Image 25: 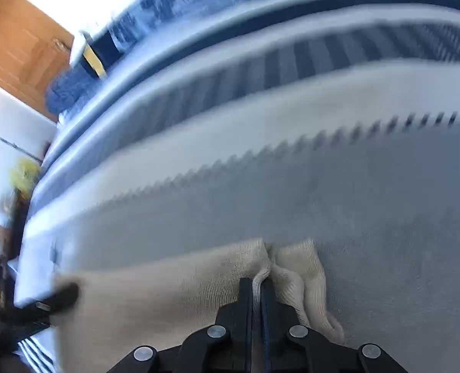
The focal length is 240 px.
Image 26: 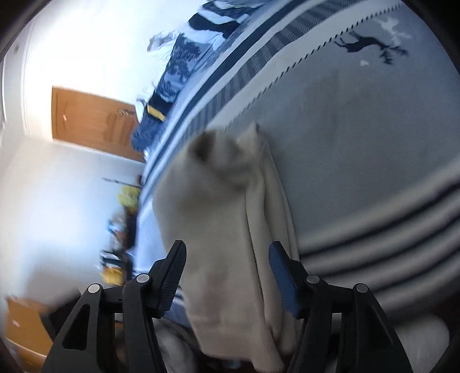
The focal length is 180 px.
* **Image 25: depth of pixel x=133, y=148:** 28.1cm
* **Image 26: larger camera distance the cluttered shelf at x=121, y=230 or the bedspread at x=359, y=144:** the cluttered shelf
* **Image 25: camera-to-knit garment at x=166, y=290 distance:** 14.1cm
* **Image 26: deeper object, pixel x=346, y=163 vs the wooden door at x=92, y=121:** the wooden door at x=92, y=121
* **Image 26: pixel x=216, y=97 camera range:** 41.3cm
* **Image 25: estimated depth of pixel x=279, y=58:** 22.6cm
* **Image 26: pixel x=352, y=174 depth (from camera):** 13.4cm
